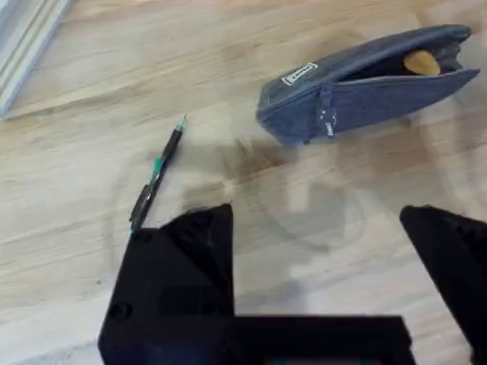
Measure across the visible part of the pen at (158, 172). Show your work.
Actual span ≈ 15.2 cm
Opposite edges: (130, 232), (186, 115)
Span in pixels = √((186 − 130)² + (232 − 115)²) = 130 px
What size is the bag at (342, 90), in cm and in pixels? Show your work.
Actual span ≈ 23.8 cm
Opposite edges: (257, 116), (455, 58)
Span in pixels = √((455 − 257)² + (116 − 58)²) = 206 px
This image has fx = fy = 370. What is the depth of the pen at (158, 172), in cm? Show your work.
Distance = focal length × actual span / span in pixels = 370 × 15.2 / 130 = 43.3 cm
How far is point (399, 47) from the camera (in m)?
0.357
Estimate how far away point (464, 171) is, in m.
0.458
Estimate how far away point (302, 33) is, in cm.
44.7
